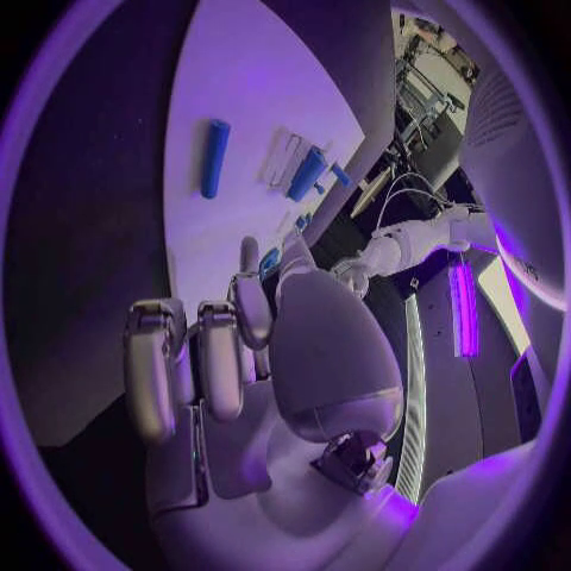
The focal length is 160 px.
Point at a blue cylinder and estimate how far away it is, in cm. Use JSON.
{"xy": [219, 131], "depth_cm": 8.1}
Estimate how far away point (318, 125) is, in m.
0.161
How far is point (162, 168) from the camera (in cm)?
8.4
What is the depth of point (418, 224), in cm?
35.4
